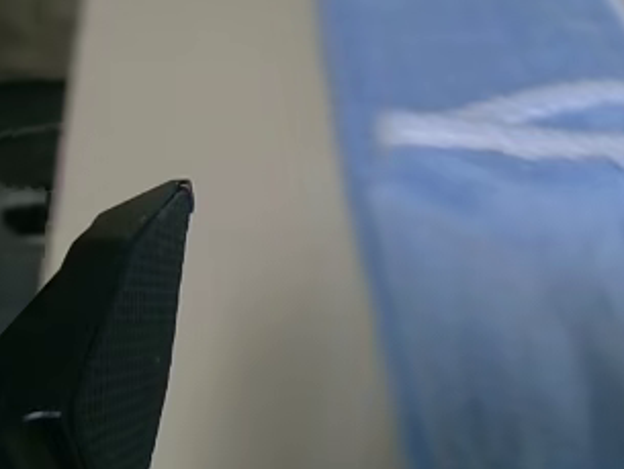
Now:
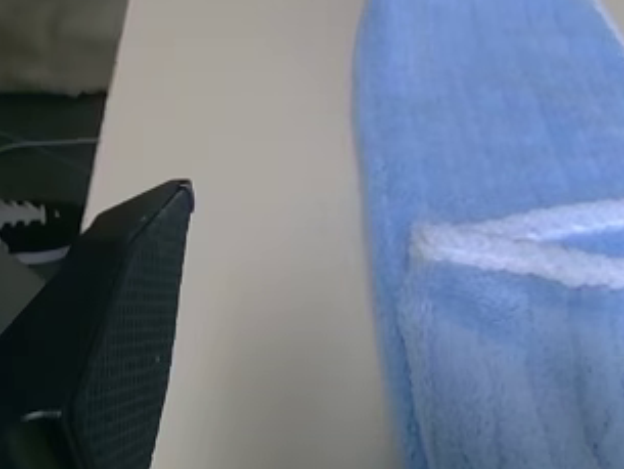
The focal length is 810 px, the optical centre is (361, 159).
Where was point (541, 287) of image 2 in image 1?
[499, 162]
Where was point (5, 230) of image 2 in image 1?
[6, 213]
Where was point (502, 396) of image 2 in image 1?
[468, 271]
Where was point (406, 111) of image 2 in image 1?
[364, 21]
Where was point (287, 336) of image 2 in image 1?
[258, 237]
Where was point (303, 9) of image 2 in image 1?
out of view
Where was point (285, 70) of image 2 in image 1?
out of view
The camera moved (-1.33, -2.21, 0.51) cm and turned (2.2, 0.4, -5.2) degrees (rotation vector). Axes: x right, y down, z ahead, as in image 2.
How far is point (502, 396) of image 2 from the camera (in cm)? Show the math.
Match in image 1: (468, 271)
Lens distortion: small
Without the rotation = (468, 271) rotated by (-2.2, -0.4, 5.2) degrees = (451, 312)
Parallax in y = 312 - 396 = -84 px
Pixels from centre = 312 - 159 = 153 px
Depth = (focal length * move down - pixels from centre * move ahead) / parallax = (810 * (-2.21) - 153 * 0.51) / (-84) = (-1790.1 - 78.03) / (-84) = -1868.13 / (-84) = 22.2 cm
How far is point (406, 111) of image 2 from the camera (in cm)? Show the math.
Match in image 1: (364, 21)
Lens distortion: small
Without the rotation = (364, 21) rotated by (-2.2, -0.4, 5.2) degrees = (369, 53)
Parallax in y = 53 - 111 = -58 px
Pixels from centre = 53 - 159 = -106 px
Depth = (focal length * move down - pixels from centre * move ahead) / parallax = (810 * (-2.21) - (-106) * 0.51) / (-58) = (-1790.1 - (-54.06)) / (-58) = -1736.04 / (-58) = 29.9 cm
